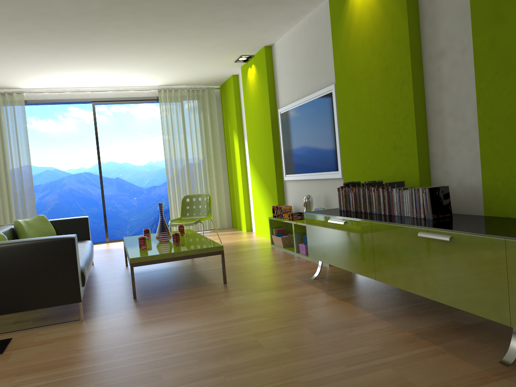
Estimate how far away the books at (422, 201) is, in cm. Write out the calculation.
Edge pixels: (419, 187), (423, 218)
Actual size: about 20.3 cm
Size in pixels = sqrt((423 - 419)^2 + (218 - 187)^2) = 31 px
Focal length: about 450 px
Depth = focal length * actual size / size in pixels = 450 * 20.3 / 31 = 294.7 cm
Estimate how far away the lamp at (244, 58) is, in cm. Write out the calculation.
Edge pixels: (234, 62), (253, 55)
Actual size: about 28.5 cm
Size in pixels = sqrt((253 - 234)^2 + (62 - 55)^2) = 20 px
Depth = focal length * actual size / size in pixels = 450 * 28.5 / 20 = 641.2 cm
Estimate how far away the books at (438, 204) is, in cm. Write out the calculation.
Edge pixels: (437, 186), (442, 218)
Actual size: about 20.1 cm
Size in pixels = sqrt((442 - 437)^2 + (218 - 186)^2) = 32 px
Depth = focal length * actual size / size in pixels = 450 * 20.1 / 32 = 282.7 cm
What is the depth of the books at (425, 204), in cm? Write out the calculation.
Edge pixels: (424, 186), (426, 218)
Actual size: about 20.7 cm
Size in pixels = sqrt((426 - 424)^2 + (218 - 186)^2) = 32 px
Depth = focal length * actual size / size in pixels = 450 * 20.7 / 32 = 291.1 cm
